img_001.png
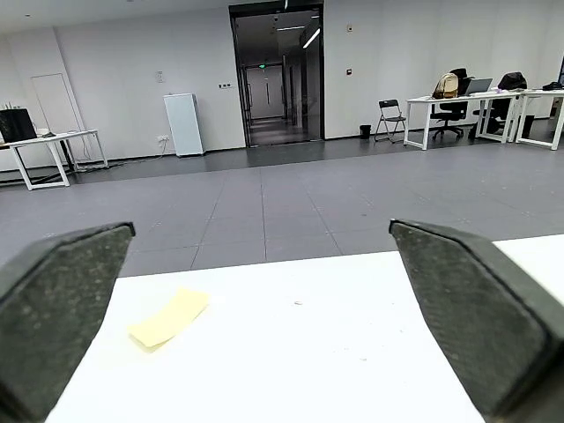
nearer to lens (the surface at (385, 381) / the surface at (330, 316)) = surface at (385, 381)
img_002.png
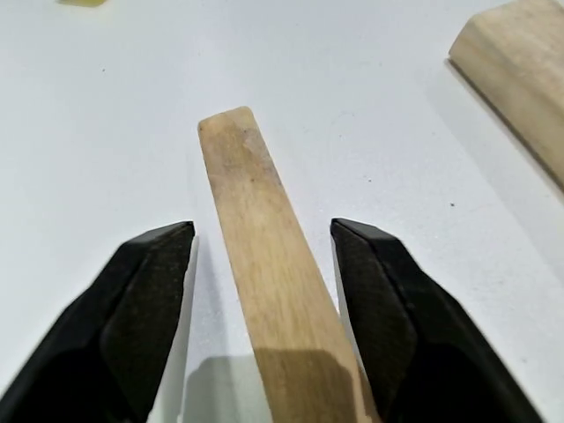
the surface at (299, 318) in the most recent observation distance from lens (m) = 0.081
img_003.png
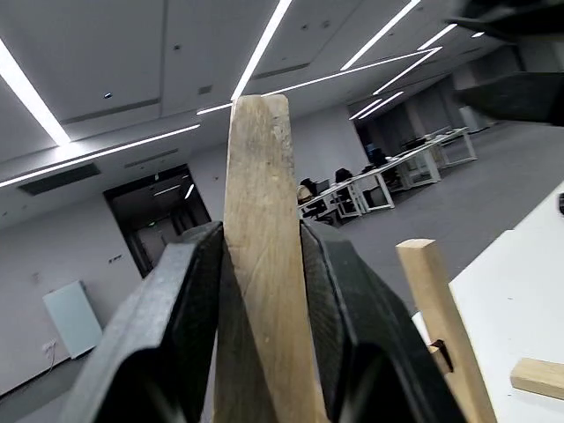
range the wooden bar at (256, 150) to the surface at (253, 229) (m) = 0.035
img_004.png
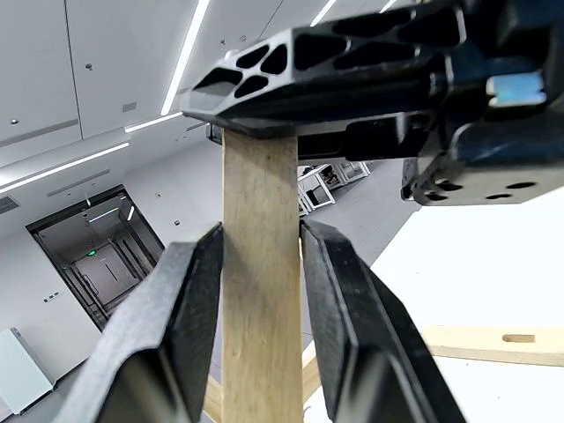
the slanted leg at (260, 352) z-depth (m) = 0.093
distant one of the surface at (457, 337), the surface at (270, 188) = surface at (457, 337)
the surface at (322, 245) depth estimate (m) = 0.074
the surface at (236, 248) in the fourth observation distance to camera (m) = 0.096
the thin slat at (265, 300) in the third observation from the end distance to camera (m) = 0.085
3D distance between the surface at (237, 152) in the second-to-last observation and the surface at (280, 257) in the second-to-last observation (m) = 0.048
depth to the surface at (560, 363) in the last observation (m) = 0.214
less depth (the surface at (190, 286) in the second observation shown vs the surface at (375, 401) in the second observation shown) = surface at (375, 401) in the second observation shown
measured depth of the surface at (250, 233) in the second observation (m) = 0.095
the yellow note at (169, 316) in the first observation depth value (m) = 0.330
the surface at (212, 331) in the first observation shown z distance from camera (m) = 0.308
